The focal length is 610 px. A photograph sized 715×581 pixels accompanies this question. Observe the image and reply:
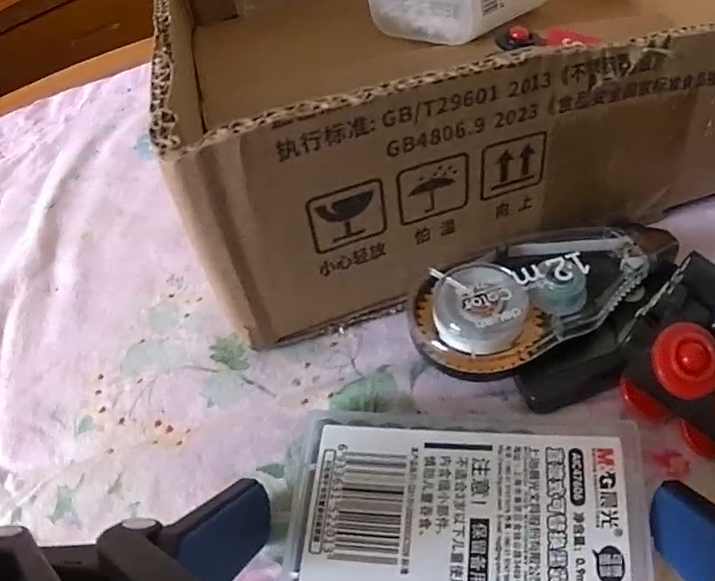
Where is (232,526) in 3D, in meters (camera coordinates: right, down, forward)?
(-0.027, 0.048, 0.121)

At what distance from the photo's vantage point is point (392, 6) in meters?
0.276

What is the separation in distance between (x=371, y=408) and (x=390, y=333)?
2.7cm

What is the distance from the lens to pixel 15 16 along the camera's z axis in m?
0.818

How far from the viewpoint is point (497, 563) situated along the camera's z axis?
0.127 meters

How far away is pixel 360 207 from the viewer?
0.514ft

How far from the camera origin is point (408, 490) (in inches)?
5.66

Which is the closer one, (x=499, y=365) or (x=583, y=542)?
(x=583, y=542)

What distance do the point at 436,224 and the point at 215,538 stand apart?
10.1 centimetres

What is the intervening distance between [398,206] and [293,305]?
0.041 m

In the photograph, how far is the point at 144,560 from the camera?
8.2 centimetres

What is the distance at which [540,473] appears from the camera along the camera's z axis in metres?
0.140

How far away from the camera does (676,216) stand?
0.670 ft

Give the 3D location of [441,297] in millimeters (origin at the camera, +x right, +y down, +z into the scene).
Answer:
(23, 2, 167)

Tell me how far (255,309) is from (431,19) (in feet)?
0.570

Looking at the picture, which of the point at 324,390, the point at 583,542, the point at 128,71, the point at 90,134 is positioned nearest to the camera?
the point at 583,542

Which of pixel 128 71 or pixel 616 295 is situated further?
pixel 128 71

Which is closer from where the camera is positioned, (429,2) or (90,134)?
(429,2)

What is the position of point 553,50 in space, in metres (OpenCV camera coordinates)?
(0.047, -0.061, 0.141)

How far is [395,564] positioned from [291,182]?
9.2cm

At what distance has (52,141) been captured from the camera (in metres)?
0.296

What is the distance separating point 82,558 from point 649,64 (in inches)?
6.89

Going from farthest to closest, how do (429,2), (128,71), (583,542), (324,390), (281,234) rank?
(128,71) → (429,2) → (324,390) → (281,234) → (583,542)
